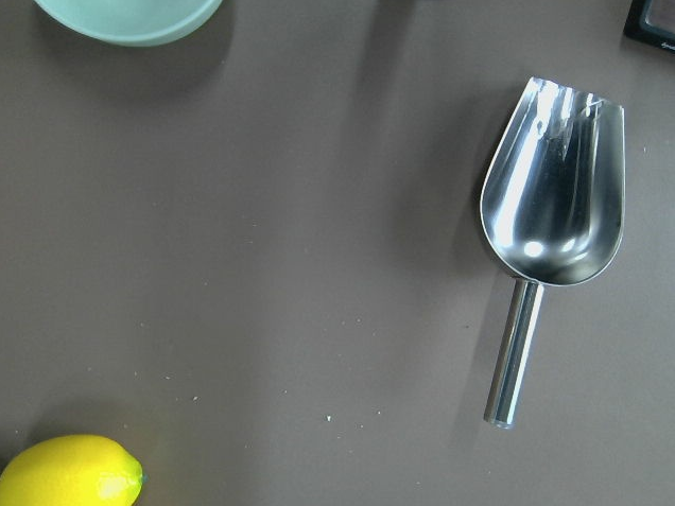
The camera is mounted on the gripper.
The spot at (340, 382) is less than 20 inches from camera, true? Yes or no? Yes.
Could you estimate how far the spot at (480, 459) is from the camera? Somewhere near 14.5 inches.
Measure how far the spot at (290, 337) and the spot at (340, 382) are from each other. Roughly 1.9 inches in a straight line.
